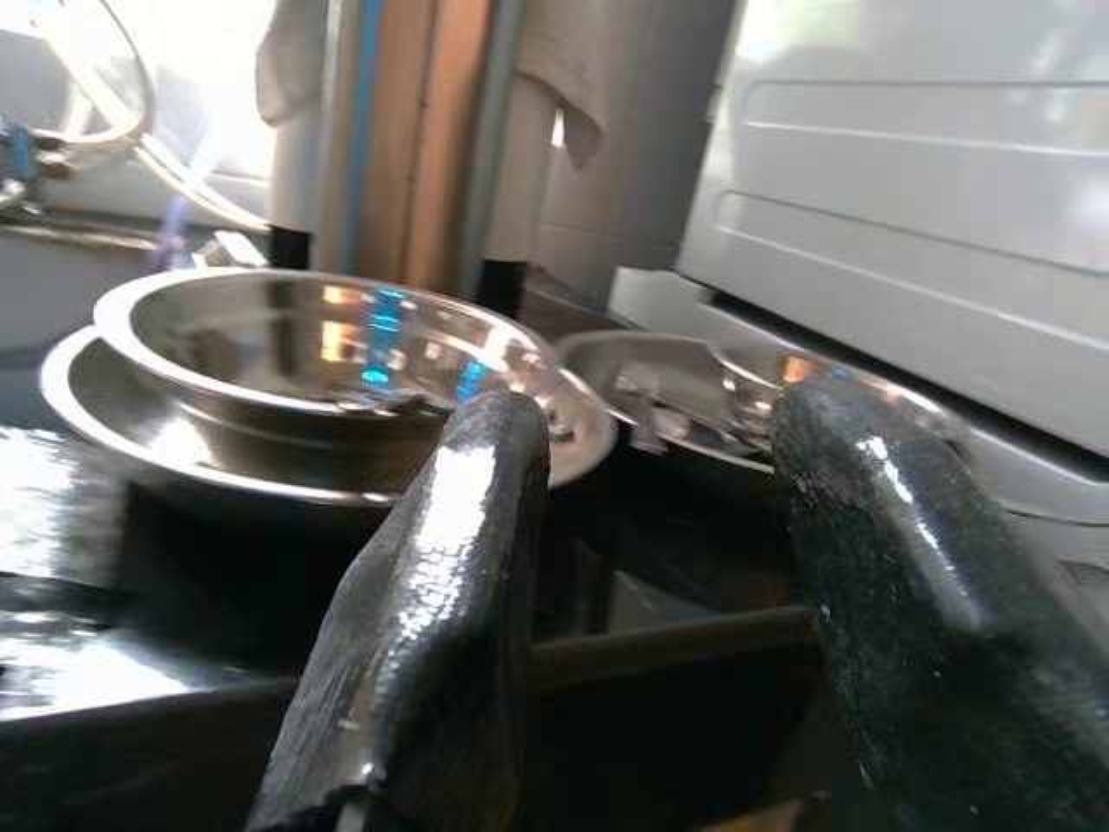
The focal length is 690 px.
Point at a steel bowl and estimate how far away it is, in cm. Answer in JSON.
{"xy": [298, 354], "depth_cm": 26.1}
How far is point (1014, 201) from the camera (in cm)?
37.3
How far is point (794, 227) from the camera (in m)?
0.495
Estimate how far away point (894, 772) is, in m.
0.065
